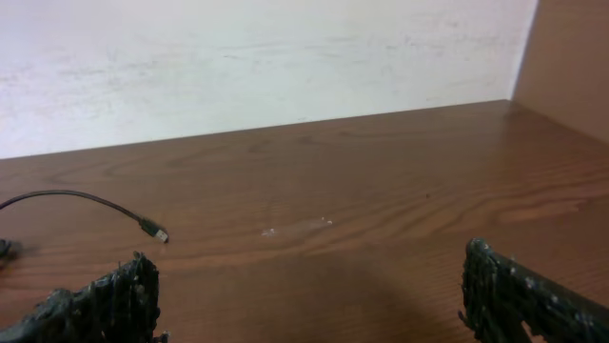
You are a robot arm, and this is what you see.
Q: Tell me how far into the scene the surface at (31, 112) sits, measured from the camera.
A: 0.533 m
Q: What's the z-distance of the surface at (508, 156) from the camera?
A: 0.458 m
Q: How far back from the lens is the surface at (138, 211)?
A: 0.403 m
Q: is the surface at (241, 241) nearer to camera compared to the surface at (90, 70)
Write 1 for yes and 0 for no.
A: 1
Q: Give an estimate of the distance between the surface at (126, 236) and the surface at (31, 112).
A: 0.359 m
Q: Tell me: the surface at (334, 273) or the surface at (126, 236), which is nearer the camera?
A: the surface at (334, 273)
